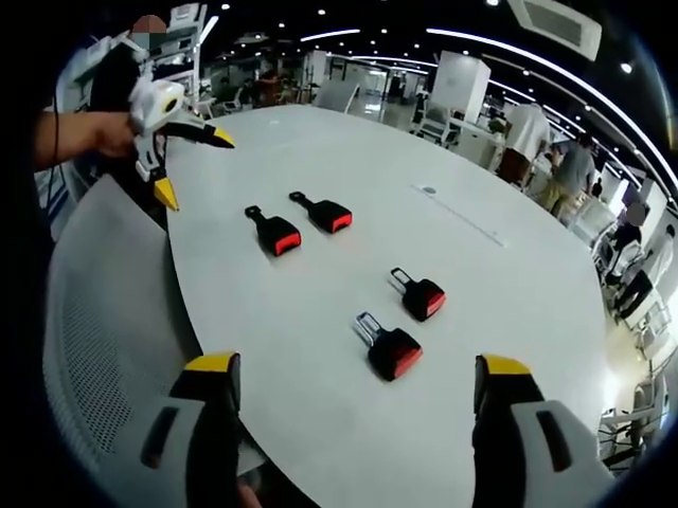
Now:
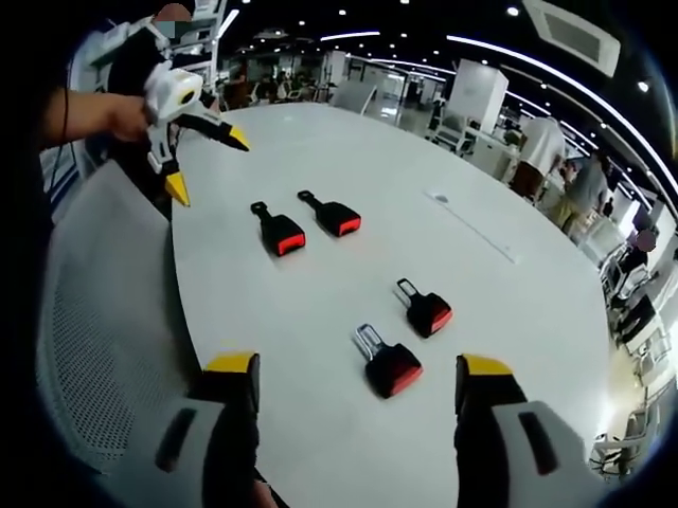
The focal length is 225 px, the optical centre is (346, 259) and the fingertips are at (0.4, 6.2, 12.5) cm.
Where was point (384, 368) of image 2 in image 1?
[385, 352]
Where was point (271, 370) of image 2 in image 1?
[274, 363]
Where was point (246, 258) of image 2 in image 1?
[243, 261]
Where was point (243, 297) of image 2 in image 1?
[244, 297]
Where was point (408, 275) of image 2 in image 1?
[401, 264]
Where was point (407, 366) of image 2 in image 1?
[407, 349]
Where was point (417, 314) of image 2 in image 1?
[412, 300]
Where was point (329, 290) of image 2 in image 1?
[327, 284]
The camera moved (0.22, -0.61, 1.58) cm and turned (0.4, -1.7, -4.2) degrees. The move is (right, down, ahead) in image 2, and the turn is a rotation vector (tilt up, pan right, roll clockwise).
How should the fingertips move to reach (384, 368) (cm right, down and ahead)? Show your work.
Match in image 1: (385, 352)
Lens distortion: too large to triangulate
Estimated depth ≈ 20.2 cm
Right of the camera ≈ 3.8 cm
Down from the camera ≈ 10.7 cm
From the fingertips = (right, down, depth) - fingertips = (3.8, 10.7, 20.2) - (0.4, 6.2, 12.5) = (3.4, 4.5, 7.7) cm
Between the fingers? no
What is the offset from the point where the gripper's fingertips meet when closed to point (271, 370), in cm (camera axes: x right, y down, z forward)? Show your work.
Match in image 1: (274, 363)
Lens distortion: too large to triangulate
Estimated depth ≈ 20.7 cm
Right of the camera ≈ -7.9 cm
Down from the camera ≈ 11.7 cm
From the fingertips = (right, down, depth) - fingertips = (-7.9, 11.7, 20.7) - (0.4, 6.2, 12.5) = (-8.3, 5.5, 8.2) cm
Between the fingers? no
